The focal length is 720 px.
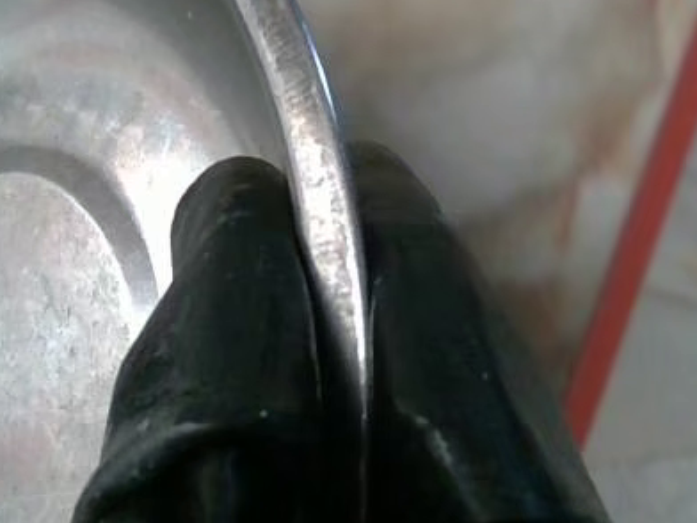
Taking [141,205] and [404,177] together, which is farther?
[141,205]

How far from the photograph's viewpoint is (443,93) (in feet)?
0.435

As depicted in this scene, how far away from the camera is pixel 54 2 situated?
0.438 feet

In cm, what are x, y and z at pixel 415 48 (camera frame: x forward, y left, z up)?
(13.5, -1.2, 3.9)

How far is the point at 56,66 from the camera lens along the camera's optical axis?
138mm

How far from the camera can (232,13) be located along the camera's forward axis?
82mm

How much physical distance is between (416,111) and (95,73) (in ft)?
0.198

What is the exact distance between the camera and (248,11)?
0.248 ft

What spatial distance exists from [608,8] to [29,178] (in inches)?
4.35

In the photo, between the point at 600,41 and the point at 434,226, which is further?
the point at 600,41

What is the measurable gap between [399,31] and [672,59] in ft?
0.154

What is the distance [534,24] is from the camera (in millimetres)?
128

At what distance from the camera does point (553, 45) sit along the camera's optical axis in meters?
0.127

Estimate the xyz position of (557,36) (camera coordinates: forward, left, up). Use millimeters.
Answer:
(127, -36, 39)

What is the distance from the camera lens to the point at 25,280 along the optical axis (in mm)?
131

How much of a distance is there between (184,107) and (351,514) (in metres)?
0.078

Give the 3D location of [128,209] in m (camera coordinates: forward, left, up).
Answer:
(0.123, 0.038, 0.009)

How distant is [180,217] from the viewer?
7.6 cm

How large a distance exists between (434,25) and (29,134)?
0.082 meters

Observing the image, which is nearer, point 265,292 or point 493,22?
point 265,292

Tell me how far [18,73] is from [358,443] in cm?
11.9
